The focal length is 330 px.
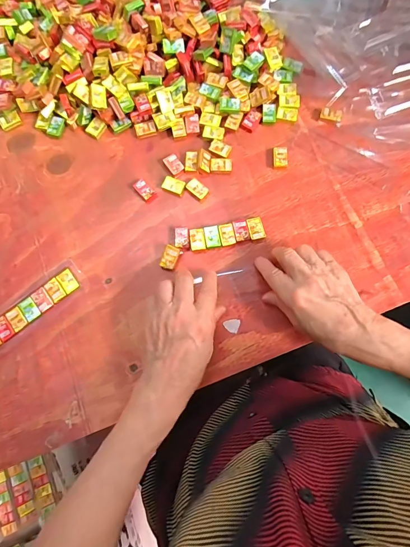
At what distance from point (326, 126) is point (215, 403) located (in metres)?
0.391

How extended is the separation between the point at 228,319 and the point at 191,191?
0.157 metres

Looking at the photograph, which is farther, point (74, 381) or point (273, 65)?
point (273, 65)

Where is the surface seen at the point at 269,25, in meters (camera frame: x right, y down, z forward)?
(0.083, -0.317, 0.426)

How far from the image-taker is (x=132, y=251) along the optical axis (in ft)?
1.286

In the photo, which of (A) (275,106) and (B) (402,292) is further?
(A) (275,106)

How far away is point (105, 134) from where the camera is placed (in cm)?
42.1

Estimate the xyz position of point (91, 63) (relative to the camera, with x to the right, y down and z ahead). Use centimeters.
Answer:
(-13.6, -25.0, 39.7)

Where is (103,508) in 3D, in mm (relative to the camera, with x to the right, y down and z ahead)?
(-81, 188, 267)

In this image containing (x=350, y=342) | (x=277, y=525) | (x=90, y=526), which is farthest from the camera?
(x=350, y=342)

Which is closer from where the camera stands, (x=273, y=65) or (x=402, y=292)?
(x=402, y=292)

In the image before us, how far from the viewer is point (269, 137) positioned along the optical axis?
1.368 ft

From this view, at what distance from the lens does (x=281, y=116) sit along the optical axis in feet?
1.367

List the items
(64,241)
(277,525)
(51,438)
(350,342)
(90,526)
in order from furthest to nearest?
(64,241) > (51,438) > (350,342) > (90,526) > (277,525)

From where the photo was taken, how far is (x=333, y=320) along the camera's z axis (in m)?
0.308

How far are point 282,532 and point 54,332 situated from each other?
0.941 feet

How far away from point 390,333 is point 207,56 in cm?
38.1

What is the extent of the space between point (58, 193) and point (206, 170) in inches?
7.22

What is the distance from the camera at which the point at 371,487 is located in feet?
0.790

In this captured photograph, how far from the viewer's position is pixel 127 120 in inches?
16.45

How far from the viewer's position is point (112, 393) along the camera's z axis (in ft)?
1.175

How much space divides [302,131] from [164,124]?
0.172m

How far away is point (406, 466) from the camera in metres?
0.248
